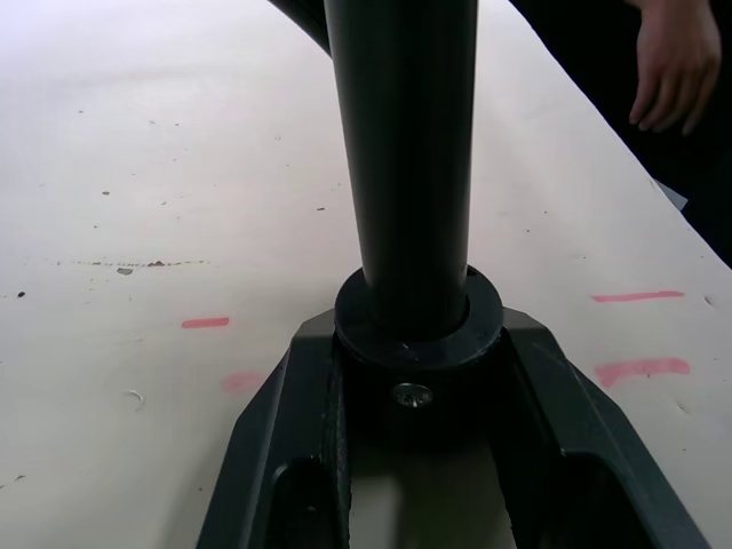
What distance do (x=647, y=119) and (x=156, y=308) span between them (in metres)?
0.564

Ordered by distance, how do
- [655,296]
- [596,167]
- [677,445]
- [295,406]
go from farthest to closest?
[596,167]
[655,296]
[677,445]
[295,406]

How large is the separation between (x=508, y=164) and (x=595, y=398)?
108 millimetres

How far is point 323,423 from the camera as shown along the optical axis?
2.34 inches

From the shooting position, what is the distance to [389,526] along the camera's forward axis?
0.258ft

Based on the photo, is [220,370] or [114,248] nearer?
[220,370]

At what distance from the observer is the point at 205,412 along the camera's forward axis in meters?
0.094

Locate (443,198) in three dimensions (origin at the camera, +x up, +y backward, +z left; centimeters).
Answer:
(1.0, -6.0, -1.0)

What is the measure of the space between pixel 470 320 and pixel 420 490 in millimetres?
34

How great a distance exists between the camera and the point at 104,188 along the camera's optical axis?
0.147 meters

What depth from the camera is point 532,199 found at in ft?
0.464

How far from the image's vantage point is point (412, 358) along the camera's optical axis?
0.069m

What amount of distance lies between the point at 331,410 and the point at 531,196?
0.356 ft

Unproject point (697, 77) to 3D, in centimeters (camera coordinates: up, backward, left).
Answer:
(19.9, -45.5, -33.9)

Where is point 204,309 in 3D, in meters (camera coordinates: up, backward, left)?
(-0.009, -0.112, 0.040)

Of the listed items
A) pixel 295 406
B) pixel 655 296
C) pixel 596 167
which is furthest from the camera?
pixel 596 167

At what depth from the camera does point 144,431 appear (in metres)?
0.091

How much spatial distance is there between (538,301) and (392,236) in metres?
0.065

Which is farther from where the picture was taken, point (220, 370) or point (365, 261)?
point (220, 370)

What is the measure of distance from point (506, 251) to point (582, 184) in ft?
0.148

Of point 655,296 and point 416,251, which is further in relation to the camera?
point 655,296

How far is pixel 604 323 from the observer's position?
108 millimetres

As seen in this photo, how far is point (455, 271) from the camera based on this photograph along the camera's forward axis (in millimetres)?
68
